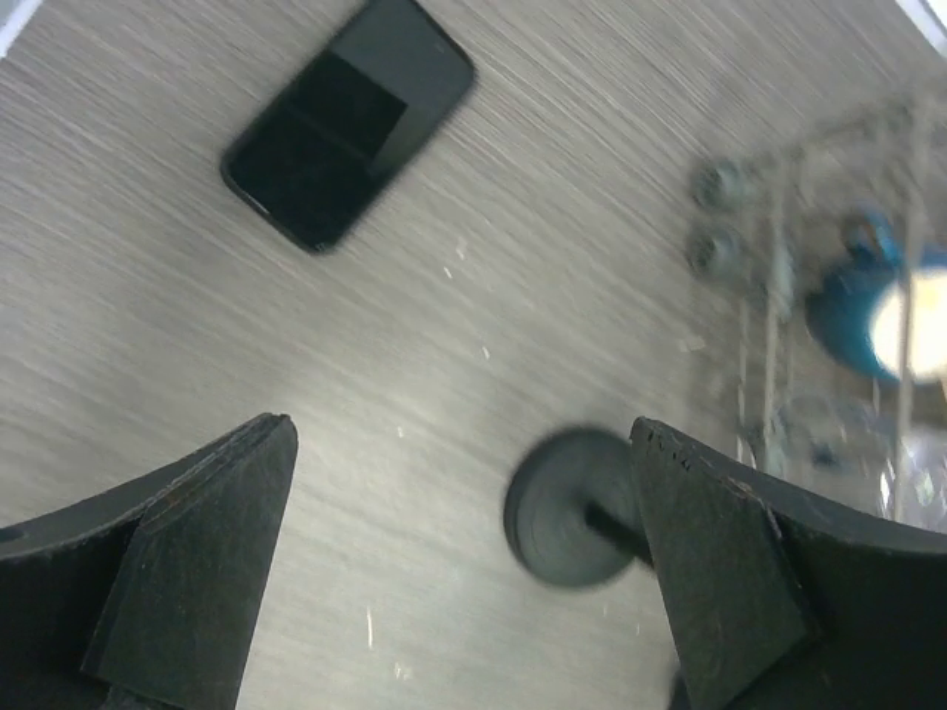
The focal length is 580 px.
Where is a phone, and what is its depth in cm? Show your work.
Pixel: (357, 114)
Edge pixels: (298, 74), (403, 166)
Size in the image = √((403 - 298)² + (166 - 74)²) = 140 px
Real size ≈ 7.3 cm
Distance = focal length × real size / size in the image = 580 × 7.3 / 140 = 30.2 cm
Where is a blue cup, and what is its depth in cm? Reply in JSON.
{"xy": [853, 317], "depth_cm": 34.2}
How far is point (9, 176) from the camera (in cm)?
28.3
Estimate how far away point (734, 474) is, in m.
0.10
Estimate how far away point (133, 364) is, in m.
0.31
